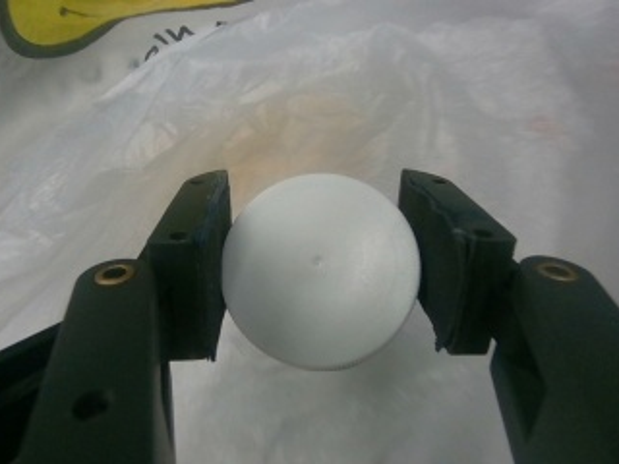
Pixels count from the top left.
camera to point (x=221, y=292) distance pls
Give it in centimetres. The depth is 9.6cm.
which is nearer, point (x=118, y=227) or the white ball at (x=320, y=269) The white ball at (x=320, y=269).
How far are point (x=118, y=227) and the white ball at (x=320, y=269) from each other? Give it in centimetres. Roughly 16.7cm in a straight line.
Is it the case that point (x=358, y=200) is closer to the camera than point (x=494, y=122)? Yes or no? Yes.
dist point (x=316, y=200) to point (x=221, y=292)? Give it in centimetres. approx 3.1cm
